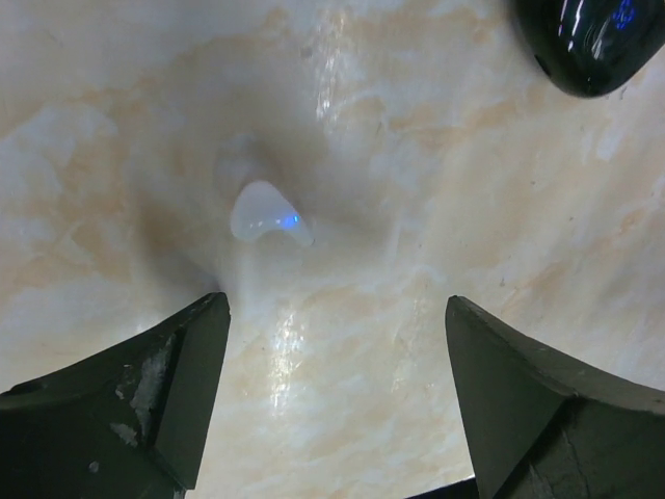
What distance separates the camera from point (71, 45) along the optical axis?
0.326 feet

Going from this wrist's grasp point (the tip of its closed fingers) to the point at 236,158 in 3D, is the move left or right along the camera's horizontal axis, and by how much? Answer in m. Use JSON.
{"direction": "left", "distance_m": 0.028}

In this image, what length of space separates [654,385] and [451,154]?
318 millimetres

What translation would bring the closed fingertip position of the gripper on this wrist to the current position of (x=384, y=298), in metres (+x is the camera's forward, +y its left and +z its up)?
(0.032, -0.021, -0.001)

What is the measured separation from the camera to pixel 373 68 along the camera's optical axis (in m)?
0.127

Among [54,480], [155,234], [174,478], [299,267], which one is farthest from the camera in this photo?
[299,267]

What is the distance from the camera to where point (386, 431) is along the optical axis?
0.240m

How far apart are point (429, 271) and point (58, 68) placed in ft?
0.458

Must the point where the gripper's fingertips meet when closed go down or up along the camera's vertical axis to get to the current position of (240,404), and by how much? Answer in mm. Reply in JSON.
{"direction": "down", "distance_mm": 45}

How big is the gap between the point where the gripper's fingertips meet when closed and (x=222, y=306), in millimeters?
36

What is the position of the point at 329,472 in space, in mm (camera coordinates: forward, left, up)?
(242, 1, -121)

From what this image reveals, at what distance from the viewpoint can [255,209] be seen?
0.139 m

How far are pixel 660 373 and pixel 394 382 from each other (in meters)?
0.255

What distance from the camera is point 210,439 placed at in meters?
0.191

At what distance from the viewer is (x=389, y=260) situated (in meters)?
0.171

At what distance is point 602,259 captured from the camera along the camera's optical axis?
0.224 m

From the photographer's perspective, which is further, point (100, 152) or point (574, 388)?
point (100, 152)

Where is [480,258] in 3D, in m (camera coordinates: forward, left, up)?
(0.189, -0.062, -0.004)

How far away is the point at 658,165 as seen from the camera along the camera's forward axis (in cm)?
19.9

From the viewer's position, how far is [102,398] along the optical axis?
0.230ft

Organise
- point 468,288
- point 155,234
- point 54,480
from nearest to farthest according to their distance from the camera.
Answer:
point 54,480 < point 155,234 < point 468,288

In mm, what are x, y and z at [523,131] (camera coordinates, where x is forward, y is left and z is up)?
(160, -68, 42)

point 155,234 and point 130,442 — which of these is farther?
point 155,234

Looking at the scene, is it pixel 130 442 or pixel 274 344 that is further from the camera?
pixel 274 344

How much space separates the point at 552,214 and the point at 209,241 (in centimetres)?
14.2

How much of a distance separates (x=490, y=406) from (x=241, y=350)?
96 mm

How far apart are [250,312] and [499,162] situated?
0.345ft
